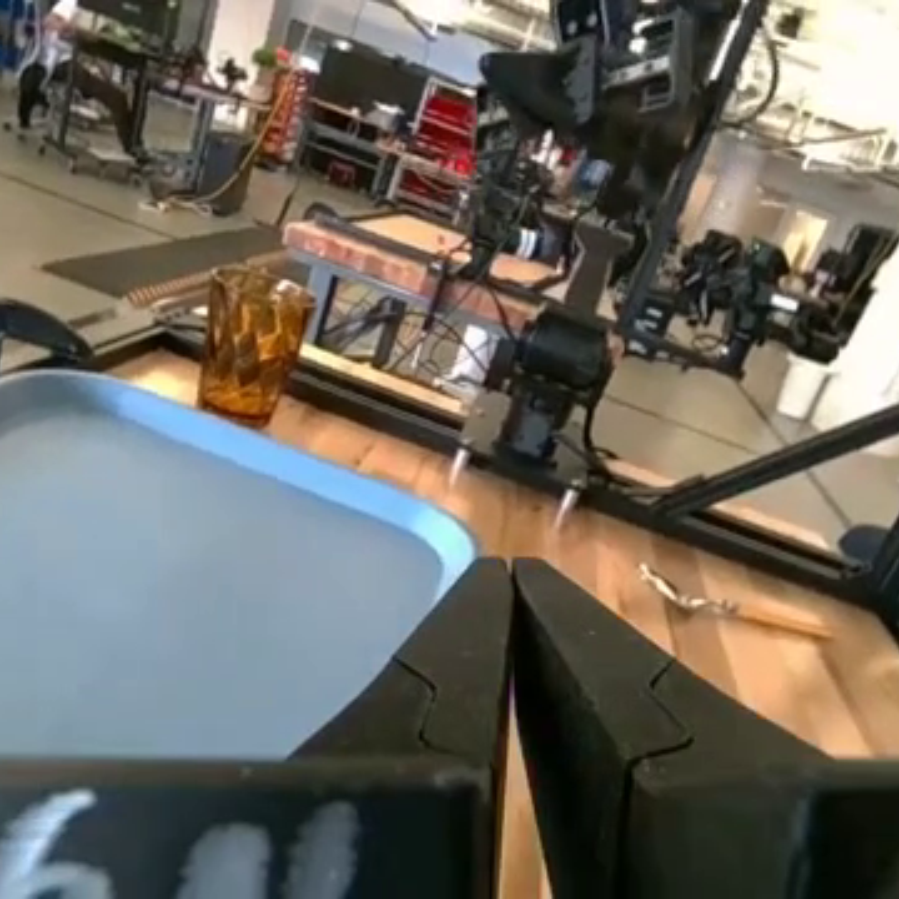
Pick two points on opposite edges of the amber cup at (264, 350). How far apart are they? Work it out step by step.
Actual span: about 7.7 cm
Edge pixels: (208, 334), (296, 360)
Apparent span = sqrt((296 - 208)^2 + (360 - 334)^2) = 92 px
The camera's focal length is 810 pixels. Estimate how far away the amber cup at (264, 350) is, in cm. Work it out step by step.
Depth = focal length * actual span / apparent span = 810 * 7.7 / 92 = 67.8 cm
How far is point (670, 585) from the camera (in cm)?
65.2
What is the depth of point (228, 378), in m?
0.687
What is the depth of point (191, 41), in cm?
494.9
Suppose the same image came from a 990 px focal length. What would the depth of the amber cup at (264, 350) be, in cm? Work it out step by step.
Depth = focal length * actual span / apparent span = 990 * 7.7 / 92 = 82.9 cm
